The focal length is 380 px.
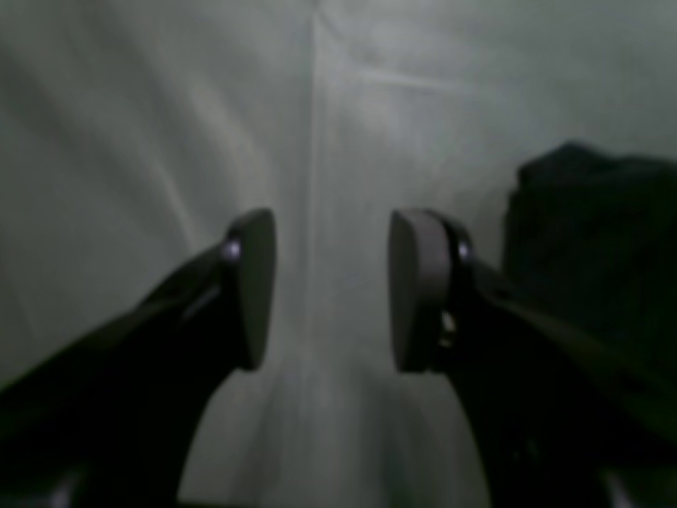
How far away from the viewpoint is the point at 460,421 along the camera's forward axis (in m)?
0.17

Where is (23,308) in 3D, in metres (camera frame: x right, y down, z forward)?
(-0.158, 0.028, 0.189)

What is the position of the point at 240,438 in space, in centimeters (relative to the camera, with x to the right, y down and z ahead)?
(-4.5, 8.6, 17.6)

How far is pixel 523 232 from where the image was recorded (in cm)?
18.3

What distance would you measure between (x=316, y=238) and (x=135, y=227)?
0.09 meters

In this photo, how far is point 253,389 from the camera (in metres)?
0.18

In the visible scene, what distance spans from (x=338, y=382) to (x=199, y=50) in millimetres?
184

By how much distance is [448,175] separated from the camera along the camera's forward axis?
7.43 inches

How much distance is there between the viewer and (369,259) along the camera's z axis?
0.18 metres

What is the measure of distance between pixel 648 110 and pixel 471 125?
8.8cm

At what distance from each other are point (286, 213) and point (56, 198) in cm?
12.0

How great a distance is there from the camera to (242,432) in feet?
0.58

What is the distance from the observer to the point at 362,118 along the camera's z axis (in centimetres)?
19.4

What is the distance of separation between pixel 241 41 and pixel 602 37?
18.6 centimetres

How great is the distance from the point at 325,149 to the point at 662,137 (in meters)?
0.17

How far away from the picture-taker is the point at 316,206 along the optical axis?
18.9cm

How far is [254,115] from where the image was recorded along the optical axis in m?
0.20

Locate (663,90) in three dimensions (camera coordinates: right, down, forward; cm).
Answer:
(16.3, -8.2, 19.1)
